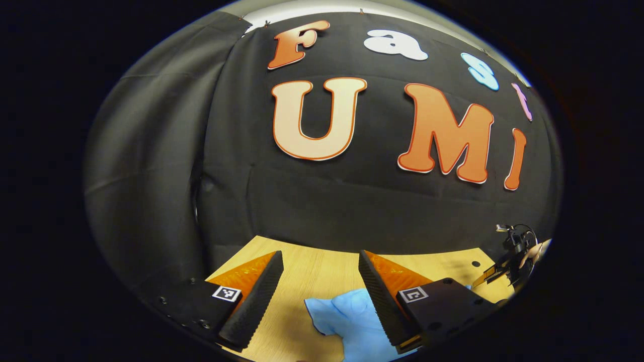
Which has more distance from the camera: the table @ [312, 266] or point [460, 179]? Return JSON. -> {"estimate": "table @ [312, 266]"}
is point [249, 90] further away than 40 inches from cam
Return JSON. -> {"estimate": false}
Tell me how far into the scene point [449, 166] sits, measured from the camera. (in inches) Return JSON. -> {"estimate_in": 14.5}
What is the distance between the camera and point [231, 191]? (in inches) Return JSON. -> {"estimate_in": 21.4}
Distance of the table @ [312, 266] relative to point [449, 166]? (in inches) Return JSON. -> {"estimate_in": 22.3}
Distance, point [249, 90] to point [231, 191]? (in inches) Return JSON. -> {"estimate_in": 18.2}
